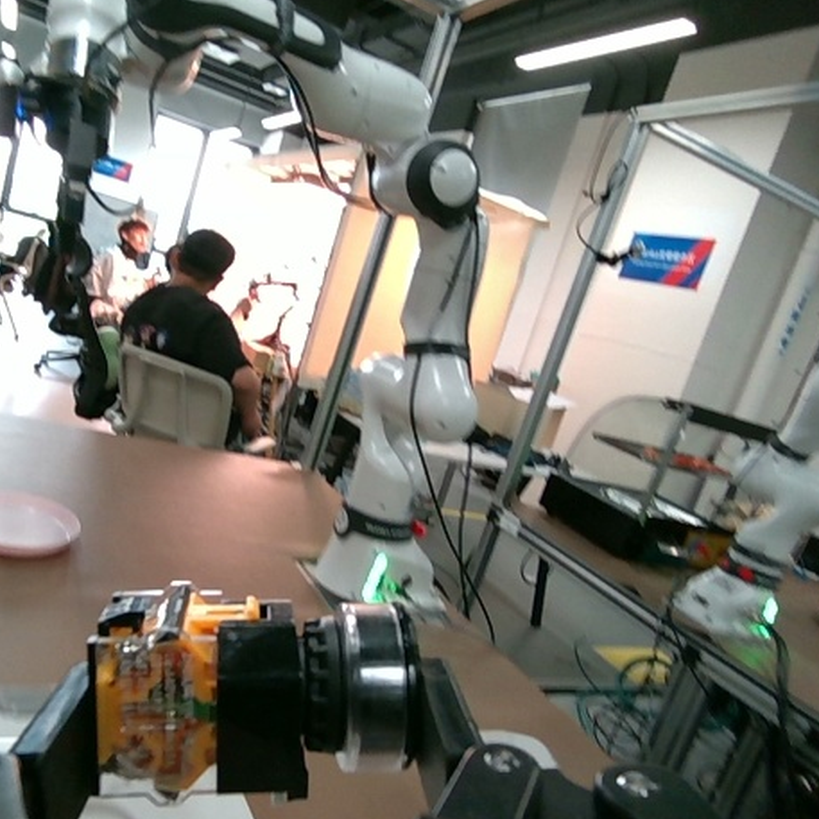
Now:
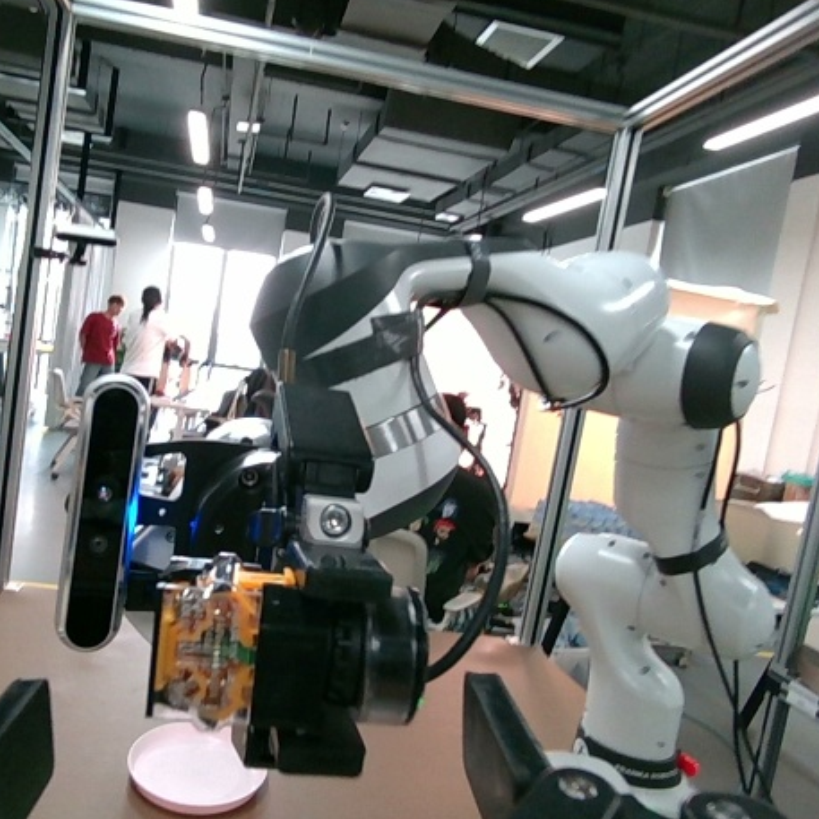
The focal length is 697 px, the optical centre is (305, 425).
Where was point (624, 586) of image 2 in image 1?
[391, 388]
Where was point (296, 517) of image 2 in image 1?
moved
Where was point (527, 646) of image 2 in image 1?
[309, 470]
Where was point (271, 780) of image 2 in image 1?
[82, 539]
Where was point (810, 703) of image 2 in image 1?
[514, 525]
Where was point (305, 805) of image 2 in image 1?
[112, 556]
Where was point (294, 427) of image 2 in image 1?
moved
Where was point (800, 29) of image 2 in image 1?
out of view
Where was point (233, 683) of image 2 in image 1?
moved
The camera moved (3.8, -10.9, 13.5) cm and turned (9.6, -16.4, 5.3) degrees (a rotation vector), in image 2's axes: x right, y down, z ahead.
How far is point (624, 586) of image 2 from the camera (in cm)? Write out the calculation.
Same point in image 1: (391, 388)
Lens distortion: small
Without the rotation = (391, 388) rotated by (-9.6, 16.4, -5.3) degrees = (610, 489)
Parallax in y = 489 - 586 = -97 px
Pixels from centre = 489 - 425 = 64 px
Depth = (focal length * move down - pixels from centre * move ahead) / parallax = (697 * (-10.9) - 64 * 13.5) / (-97) = (-7597.3 - 864) / (-97) = -8461.3 / (-97) = 87.2 cm
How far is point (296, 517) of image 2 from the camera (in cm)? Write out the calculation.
Same point in image 1: it moved, so can't triangulate
Estimated depth ~ 26.6 cm
